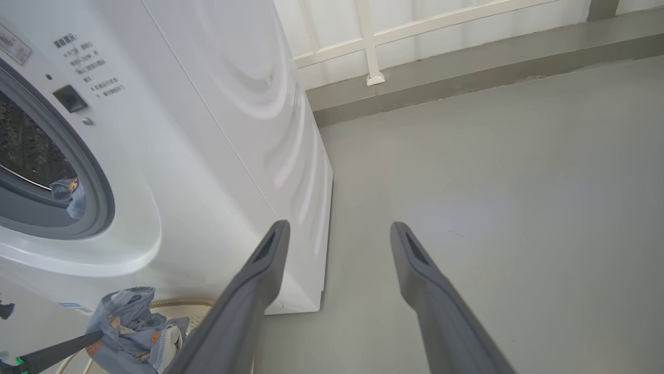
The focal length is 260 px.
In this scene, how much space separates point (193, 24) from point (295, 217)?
24.6cm

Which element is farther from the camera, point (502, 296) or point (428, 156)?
point (428, 156)

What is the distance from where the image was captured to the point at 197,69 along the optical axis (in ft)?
0.70

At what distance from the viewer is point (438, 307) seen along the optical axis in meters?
0.07

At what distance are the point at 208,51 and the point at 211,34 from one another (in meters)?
0.02

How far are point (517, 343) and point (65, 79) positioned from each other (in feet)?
1.74

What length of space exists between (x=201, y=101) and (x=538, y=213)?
0.52 metres

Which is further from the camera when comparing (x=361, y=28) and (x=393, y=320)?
(x=361, y=28)

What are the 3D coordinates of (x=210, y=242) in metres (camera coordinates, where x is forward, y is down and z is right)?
(0.275, 0.060, -0.129)

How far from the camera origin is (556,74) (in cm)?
67.1

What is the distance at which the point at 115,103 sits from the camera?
174 mm

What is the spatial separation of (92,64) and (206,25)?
108mm

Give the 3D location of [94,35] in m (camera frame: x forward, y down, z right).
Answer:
(0.145, -0.090, -0.141)

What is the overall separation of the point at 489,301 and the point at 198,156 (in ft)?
1.35

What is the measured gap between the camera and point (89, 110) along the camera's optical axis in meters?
0.19

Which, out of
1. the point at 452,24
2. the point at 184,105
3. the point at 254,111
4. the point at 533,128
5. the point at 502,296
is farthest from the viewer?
the point at 452,24

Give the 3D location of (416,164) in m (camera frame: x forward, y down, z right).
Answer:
(0.595, -0.050, 0.198)

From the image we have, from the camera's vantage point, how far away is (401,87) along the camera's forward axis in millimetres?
771

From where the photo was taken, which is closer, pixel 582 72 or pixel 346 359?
pixel 346 359

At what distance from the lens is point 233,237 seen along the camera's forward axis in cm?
26.7

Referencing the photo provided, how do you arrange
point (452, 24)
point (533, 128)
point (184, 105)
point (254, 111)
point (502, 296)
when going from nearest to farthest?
1. point (184, 105)
2. point (254, 111)
3. point (502, 296)
4. point (533, 128)
5. point (452, 24)

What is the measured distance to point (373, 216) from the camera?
0.53 metres

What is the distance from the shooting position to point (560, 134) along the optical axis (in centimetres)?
52.9
